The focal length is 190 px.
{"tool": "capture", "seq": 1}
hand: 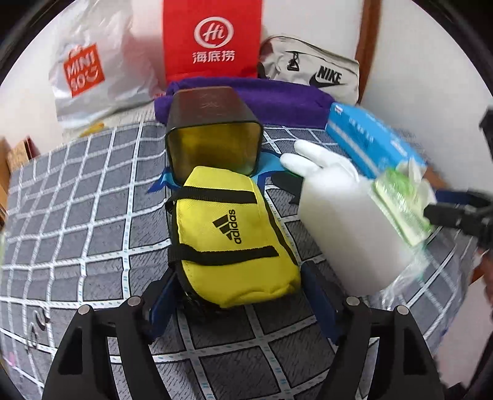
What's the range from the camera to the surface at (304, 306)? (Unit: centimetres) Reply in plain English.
The estimated depth of the surface at (304, 306) from the camera is 10.8 centimeters.
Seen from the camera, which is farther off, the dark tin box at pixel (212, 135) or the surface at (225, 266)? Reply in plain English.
Comparing how far the dark tin box at pixel (212, 135) and the surface at (225, 266) are from the camera, the farther is the dark tin box at pixel (212, 135).
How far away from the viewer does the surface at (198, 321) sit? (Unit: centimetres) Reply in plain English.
From the look of it, the surface at (198, 321) is 9.6 centimeters from the camera.
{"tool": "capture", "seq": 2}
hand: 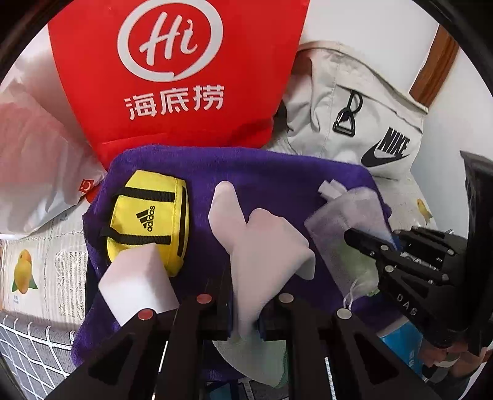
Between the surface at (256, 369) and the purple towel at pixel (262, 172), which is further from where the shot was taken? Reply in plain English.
Out of the purple towel at pixel (262, 172) and the surface at (256, 369), the one further from the camera is the purple towel at pixel (262, 172).
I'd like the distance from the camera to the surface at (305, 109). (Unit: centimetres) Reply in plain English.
Along the camera's viewing axis, the surface at (305, 109) is 21.0 centimeters out.
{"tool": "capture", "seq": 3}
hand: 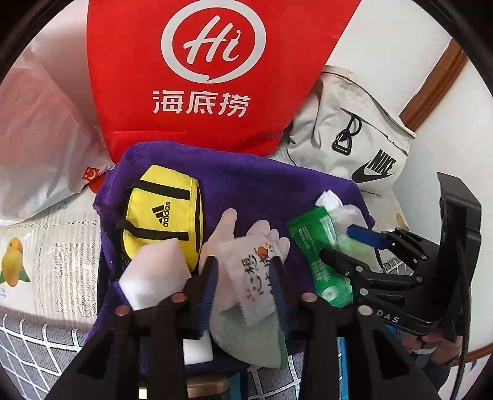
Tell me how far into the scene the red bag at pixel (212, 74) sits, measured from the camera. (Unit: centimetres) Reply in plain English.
Measured from the camera, the red bag at pixel (212, 74) is 13.2 centimeters away.
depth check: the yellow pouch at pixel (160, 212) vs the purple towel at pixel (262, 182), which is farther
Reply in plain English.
Of the pair the yellow pouch at pixel (160, 212) and the purple towel at pixel (262, 182), the one farther out is the purple towel.
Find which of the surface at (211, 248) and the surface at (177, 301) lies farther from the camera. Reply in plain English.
Between the surface at (177, 301) and the surface at (211, 248), the one that lies farther from the camera is the surface at (211, 248).
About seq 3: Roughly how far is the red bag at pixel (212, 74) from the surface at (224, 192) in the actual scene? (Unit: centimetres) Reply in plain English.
The actual distance between the red bag at pixel (212, 74) and the surface at (224, 192) is close to 13.2 centimeters.
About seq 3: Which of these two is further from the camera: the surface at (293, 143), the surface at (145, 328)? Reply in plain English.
Of the surface at (293, 143) and the surface at (145, 328), the more distant from the viewpoint is the surface at (293, 143).
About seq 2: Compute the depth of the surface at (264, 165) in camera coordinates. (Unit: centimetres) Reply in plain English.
Seen from the camera, the surface at (264, 165) lies at a depth of 20.9 centimeters.
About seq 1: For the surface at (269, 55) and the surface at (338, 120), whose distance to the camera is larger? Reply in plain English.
Checking the surface at (269, 55) against the surface at (338, 120), the farther from the camera turns out to be the surface at (269, 55).
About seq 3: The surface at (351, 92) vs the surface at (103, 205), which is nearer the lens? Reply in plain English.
Comparing how far the surface at (351, 92) and the surface at (103, 205) are from the camera, the nearer is the surface at (103, 205).
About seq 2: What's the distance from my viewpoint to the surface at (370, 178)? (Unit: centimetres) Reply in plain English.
Along the camera's viewing axis, the surface at (370, 178) is 22.1 centimeters out.
